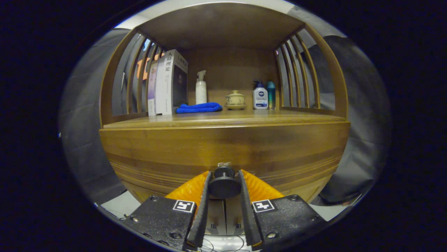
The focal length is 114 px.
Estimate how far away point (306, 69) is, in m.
0.248
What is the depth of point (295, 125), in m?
0.136
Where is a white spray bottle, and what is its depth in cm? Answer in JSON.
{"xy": [201, 88], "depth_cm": 41.0}
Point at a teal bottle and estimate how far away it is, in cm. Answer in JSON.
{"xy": [271, 93], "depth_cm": 44.8}
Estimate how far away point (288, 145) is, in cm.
14.2
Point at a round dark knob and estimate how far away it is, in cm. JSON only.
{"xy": [224, 183], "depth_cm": 10.8}
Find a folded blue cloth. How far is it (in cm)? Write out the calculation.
Location: (199, 108)
Endpoints: (176, 108), (222, 106)
Apparent size = √((222 - 176)² + (108 - 106)²) = 46 px
Actual size ≈ 14.1 cm
Distance from the camera = focal length × actual size / apparent size = 114 × 14.1 / 46 = 34.9 cm
